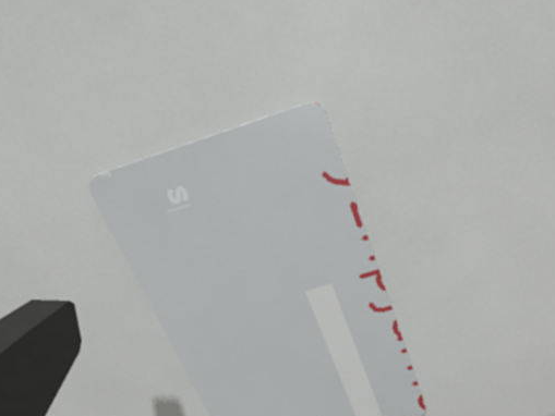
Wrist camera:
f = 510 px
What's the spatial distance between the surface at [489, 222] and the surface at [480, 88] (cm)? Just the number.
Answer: 3.0
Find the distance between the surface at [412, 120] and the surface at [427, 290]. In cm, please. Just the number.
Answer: 4.1
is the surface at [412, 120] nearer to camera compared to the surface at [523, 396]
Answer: yes
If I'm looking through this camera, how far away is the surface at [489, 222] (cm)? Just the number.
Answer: 11.0
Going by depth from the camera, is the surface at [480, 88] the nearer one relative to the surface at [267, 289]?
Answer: yes
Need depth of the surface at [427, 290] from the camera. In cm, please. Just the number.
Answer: 11.8
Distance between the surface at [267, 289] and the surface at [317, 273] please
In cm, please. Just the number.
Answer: 1.2
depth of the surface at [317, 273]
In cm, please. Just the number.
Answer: 11.7
